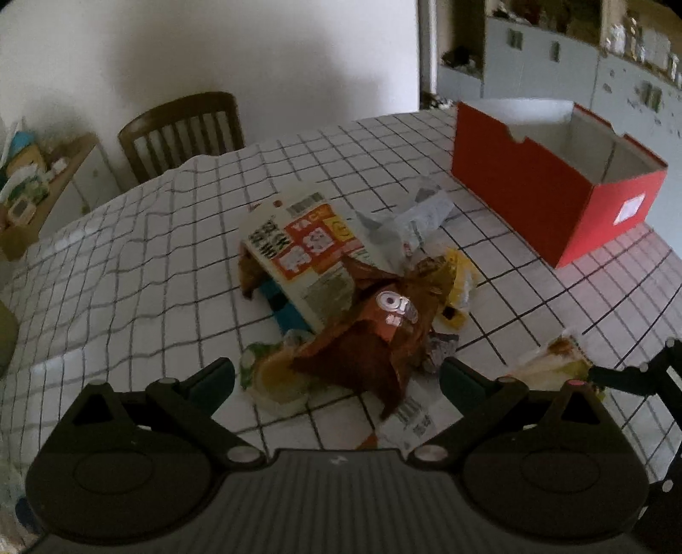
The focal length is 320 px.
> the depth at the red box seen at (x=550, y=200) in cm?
25.3
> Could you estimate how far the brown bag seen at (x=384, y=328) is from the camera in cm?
18.4
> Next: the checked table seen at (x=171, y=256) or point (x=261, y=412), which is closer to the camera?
point (x=261, y=412)
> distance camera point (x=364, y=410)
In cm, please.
21.5
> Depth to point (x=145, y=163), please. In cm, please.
94.9
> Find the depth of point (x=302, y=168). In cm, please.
44.2
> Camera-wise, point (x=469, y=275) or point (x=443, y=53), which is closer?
point (x=469, y=275)
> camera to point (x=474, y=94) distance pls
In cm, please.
217.2
